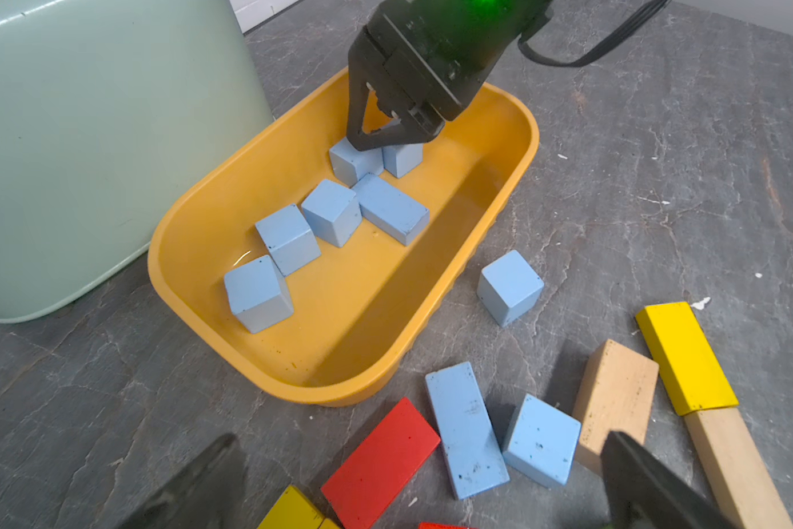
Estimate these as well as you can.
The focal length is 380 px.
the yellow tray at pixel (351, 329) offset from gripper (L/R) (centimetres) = 5 to the left
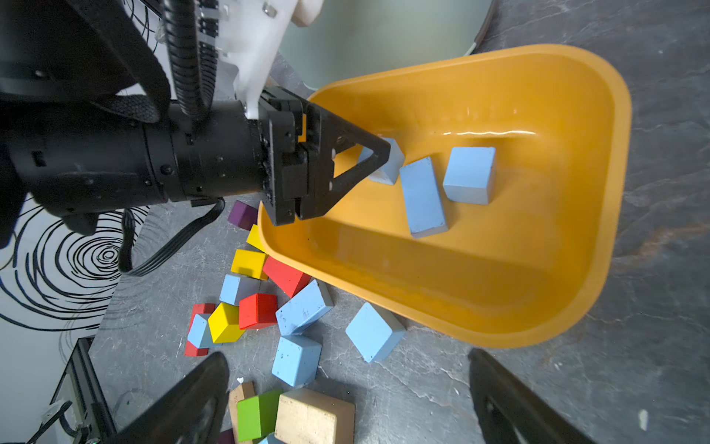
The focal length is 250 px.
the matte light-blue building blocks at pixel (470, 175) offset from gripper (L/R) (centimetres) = 9 to the right
